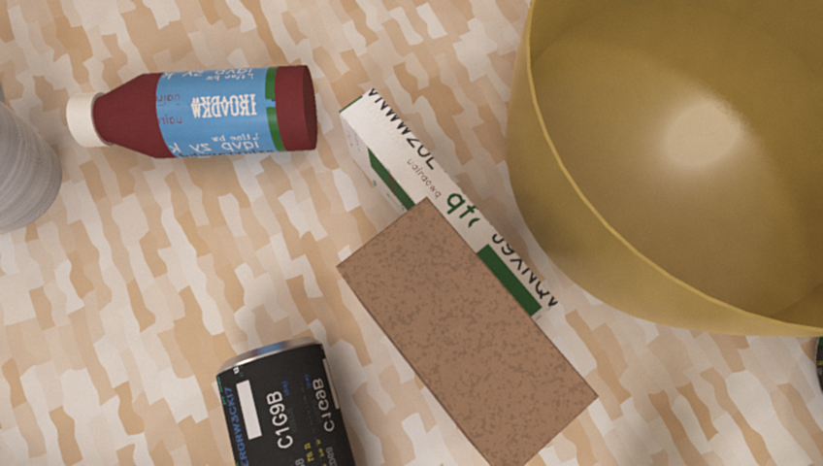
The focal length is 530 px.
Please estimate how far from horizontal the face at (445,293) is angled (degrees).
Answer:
0
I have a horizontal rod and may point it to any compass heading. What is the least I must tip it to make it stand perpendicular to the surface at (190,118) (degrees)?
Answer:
56
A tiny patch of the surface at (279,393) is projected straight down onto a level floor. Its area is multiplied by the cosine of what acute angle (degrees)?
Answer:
13
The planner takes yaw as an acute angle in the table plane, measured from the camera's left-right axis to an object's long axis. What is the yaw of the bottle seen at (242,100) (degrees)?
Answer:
4
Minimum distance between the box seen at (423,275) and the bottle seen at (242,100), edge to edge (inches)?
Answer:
3
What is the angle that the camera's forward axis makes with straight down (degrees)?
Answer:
15
